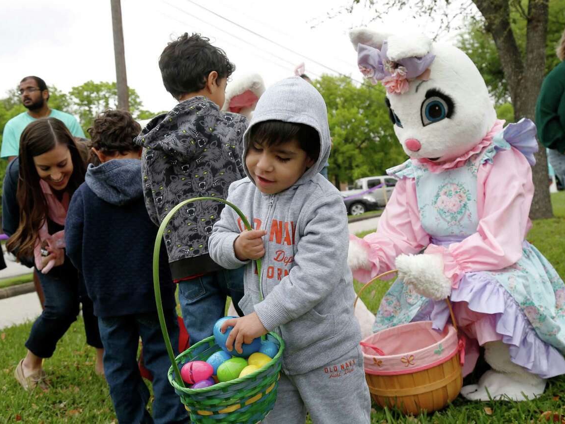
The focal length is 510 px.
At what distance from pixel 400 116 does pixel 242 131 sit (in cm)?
101

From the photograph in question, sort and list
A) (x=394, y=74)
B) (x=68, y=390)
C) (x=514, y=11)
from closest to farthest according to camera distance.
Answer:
(x=394, y=74) < (x=68, y=390) < (x=514, y=11)

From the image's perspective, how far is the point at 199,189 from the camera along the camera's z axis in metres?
2.37

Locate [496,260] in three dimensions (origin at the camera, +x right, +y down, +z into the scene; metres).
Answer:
(1.05, 0.24, 2.52)

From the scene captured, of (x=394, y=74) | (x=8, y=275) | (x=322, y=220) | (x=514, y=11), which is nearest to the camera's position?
(x=322, y=220)

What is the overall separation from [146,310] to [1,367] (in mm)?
2103

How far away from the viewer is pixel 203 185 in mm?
2372

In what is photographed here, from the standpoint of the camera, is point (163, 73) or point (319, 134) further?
point (163, 73)

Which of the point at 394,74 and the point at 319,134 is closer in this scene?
the point at 319,134

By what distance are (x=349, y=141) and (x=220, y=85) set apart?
28584 mm

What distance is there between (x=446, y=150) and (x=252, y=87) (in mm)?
1880

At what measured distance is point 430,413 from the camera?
2.55m

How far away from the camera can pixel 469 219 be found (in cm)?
277

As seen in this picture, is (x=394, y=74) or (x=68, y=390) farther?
(x=68, y=390)

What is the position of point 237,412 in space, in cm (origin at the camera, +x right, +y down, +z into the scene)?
(-13, 56, 145)

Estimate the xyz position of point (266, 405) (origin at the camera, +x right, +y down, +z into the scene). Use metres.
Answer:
(-0.05, 0.58, 1.55)

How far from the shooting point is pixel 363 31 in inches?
113

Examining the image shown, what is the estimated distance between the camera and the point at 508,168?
2685mm

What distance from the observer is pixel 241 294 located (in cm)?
243

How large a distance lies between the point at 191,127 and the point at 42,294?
3.17m

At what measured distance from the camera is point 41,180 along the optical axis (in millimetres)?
3240

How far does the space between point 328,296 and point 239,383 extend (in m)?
0.50

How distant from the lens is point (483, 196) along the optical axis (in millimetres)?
2740
